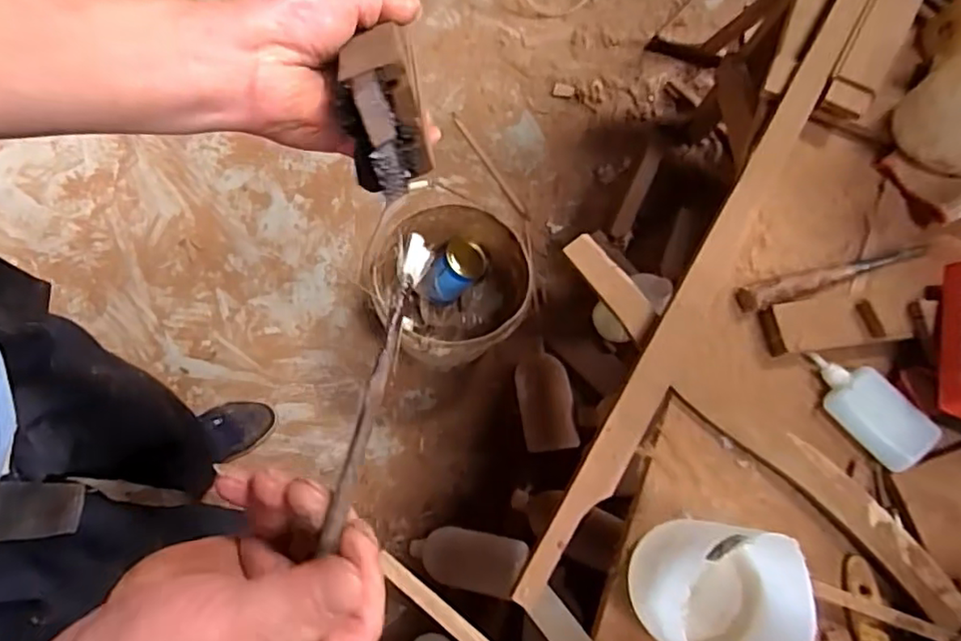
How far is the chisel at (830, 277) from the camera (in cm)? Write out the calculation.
Edges: (737, 303), (927, 247)
True size ≈ 16.7 cm
Apparent size = sqrt((927 - 737)^2 + (303 - 247)^2) = 198 px
Focal length ≈ 620 px
Depth = focal length * true size / apparent size = 620 * 16.7 / 198 = 52.3 cm
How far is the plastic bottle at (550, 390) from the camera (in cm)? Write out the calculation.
Edges: (537, 343), (555, 451)
True size ≈ 20.4 cm
Apparent size = sqrt((555 - 537)^2 + (451 - 343)^2) = 109 px
Depth = focal length * true size / apparent size = 620 * 20.4 / 109 = 116.0 cm
